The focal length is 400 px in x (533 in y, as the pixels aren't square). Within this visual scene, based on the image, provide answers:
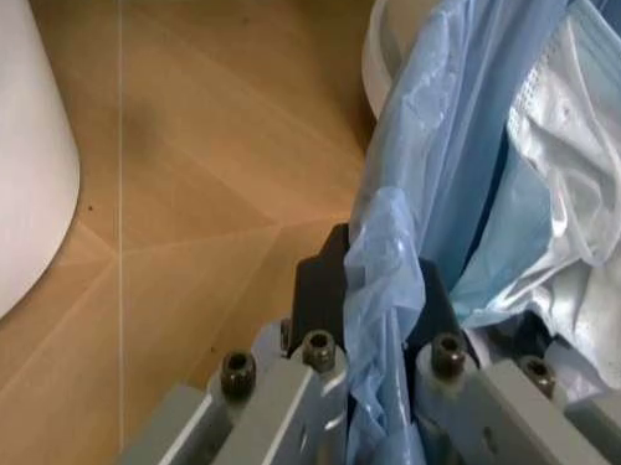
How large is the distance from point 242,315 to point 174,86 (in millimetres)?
310

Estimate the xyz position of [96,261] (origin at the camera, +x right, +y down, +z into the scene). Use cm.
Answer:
(-24.7, 2.5, 47.3)

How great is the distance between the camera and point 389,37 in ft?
1.840

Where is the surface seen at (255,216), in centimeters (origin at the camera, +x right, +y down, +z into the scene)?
(-7.2, -1.5, 53.3)

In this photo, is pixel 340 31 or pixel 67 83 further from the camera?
pixel 340 31

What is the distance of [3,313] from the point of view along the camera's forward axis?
16.45 inches

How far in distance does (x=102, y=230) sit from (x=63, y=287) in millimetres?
66

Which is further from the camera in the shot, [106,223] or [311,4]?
[311,4]

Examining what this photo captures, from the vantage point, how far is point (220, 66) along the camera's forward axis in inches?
25.81

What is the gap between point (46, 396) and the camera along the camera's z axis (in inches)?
15.79

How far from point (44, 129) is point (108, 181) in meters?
0.111

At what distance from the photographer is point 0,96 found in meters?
0.354

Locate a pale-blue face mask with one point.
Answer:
(590,234)

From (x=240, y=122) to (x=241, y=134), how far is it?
20 millimetres

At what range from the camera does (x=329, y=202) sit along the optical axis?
559 mm

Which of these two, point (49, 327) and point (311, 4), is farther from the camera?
point (311, 4)

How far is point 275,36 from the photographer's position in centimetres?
70.8

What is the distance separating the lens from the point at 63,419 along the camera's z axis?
1.297ft
